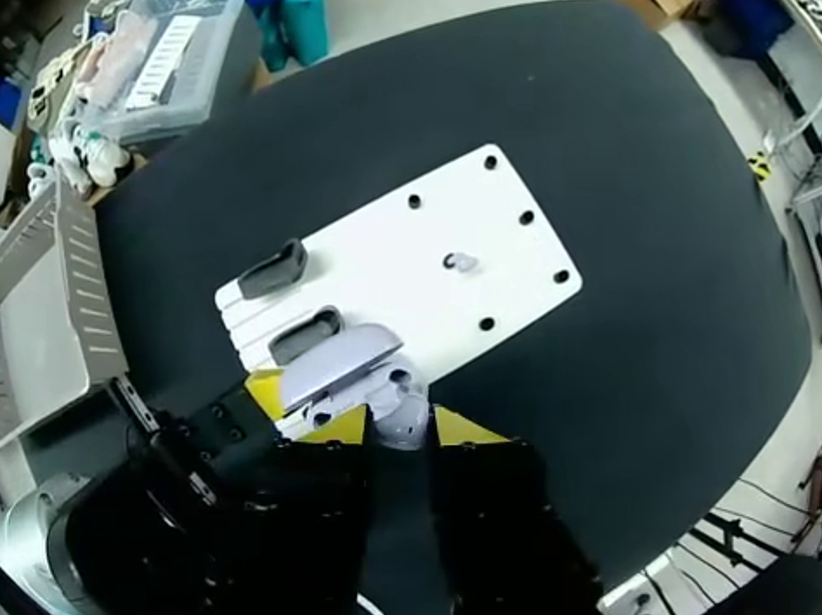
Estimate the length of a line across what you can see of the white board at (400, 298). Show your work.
True size ≈ 15.6 cm
Opposite edges: (354, 213), (442, 375)
Apparent size = √((442 - 354)² + (375 - 213)²) = 184 px
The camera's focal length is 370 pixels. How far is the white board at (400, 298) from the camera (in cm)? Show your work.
Depth = focal length · true size / apparent size = 370 · 15.6 / 184 = 31.4 cm
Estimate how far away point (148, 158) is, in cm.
54.9
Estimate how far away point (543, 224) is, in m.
0.312
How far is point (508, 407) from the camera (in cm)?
29.1
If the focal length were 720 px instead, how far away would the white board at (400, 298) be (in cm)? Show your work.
Depth = focal length · true size / apparent size = 720 · 15.6 / 184 = 61.0 cm
